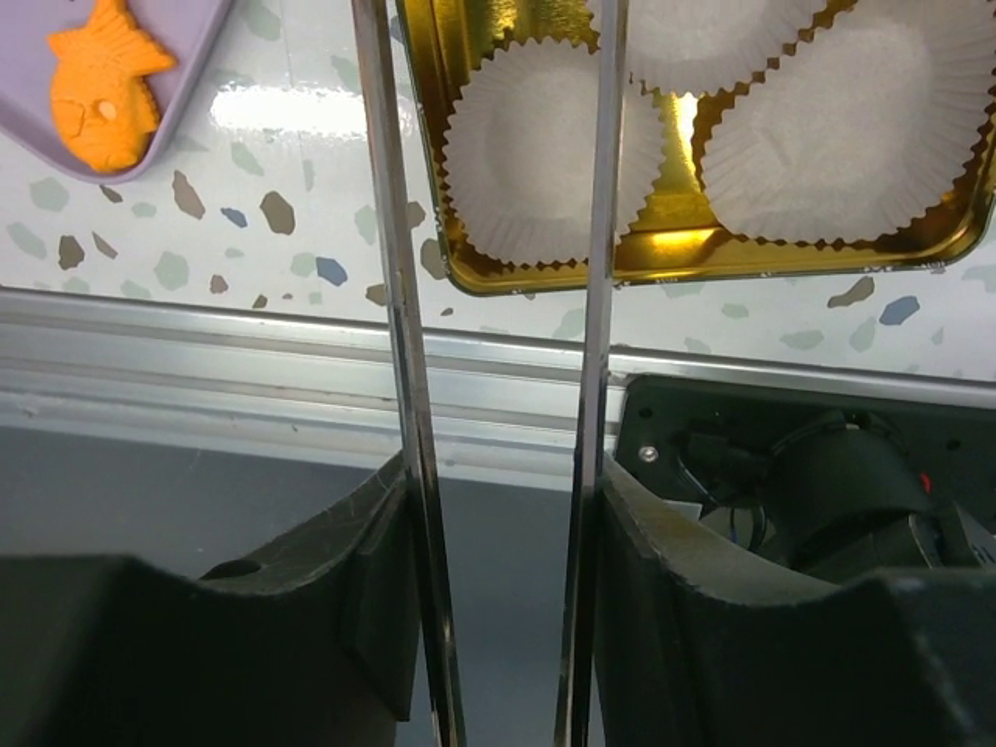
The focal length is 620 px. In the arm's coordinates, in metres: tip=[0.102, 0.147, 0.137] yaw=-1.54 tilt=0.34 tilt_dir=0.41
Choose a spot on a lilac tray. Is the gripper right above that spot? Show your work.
Lilac tray: at (184, 27)
Where the gripper would land: (548, 261)
Gap right in the image ≈ -0.135 m
Gap up in the image ≈ 0.087 m
Image right, in the arm's axes = (cos(yaw), sin(yaw)) = (cos(-1.54), sin(-1.54)) = (0.031, -1.000)
Image up, in the arm's axes = (-sin(yaw), cos(yaw)) = (1.000, 0.031)
Move = gap right · image right + gap up · image up = -0.135 · (0.031, -1.000) + 0.087 · (1.000, 0.031) = (0.083, 0.138) m
Target = tip + move = (0.102, 0.147) + (0.083, 0.138) = (0.185, 0.285) m
Distance to move = √(0.083² + 0.138²) = 0.161 m
Lined up (within 0.02 m)? 0.161 ≥ 0.02, so no
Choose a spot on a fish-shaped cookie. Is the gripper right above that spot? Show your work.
Fish-shaped cookie: at (105, 112)
Where the gripper would land: (548, 261)
Gap right in the image ≈ -0.166 m
Gap up in the image ≈ 0.060 m
Image right, in the arm's axes = (cos(yaw), sin(yaw)) = (cos(-1.54), sin(-1.54)) = (0.031, -1.000)
Image up, in the arm's axes = (-sin(yaw), cos(yaw)) = (1.000, 0.031)
Move = gap right · image right + gap up · image up = -0.166 · (0.031, -1.000) + 0.060 · (1.000, 0.031) = (0.055, 0.168) m
Target = tip + move = (0.102, 0.147) + (0.055, 0.168) = (0.157, 0.315) m
Distance to move = √(0.055² + 0.168²) = 0.177 m
Lined up (within 0.02 m)? 0.177 ≥ 0.02, so no
